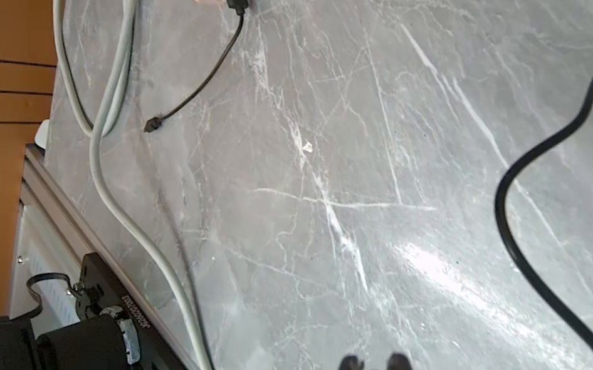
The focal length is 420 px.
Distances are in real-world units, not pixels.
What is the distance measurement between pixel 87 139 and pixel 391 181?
14.84 inches

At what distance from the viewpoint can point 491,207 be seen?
0.603 ft

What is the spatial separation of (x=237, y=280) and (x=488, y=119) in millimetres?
212

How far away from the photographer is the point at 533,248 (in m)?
0.172

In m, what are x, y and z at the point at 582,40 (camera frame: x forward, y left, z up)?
(0.149, -0.116, 0.055)

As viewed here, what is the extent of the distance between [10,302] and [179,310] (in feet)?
1.438

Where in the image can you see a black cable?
(549, 143)

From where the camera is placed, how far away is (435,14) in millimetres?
194

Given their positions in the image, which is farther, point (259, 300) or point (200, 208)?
point (200, 208)

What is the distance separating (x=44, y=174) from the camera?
57.8 centimetres

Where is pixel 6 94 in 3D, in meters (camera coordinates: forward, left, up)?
(0.577, 0.342, 0.107)

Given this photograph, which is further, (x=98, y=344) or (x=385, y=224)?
(x=98, y=344)

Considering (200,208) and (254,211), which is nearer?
(254,211)

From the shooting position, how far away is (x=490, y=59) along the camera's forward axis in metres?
0.177

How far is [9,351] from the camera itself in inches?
14.83

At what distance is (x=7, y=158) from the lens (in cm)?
61.3

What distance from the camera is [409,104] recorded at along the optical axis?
20.9cm
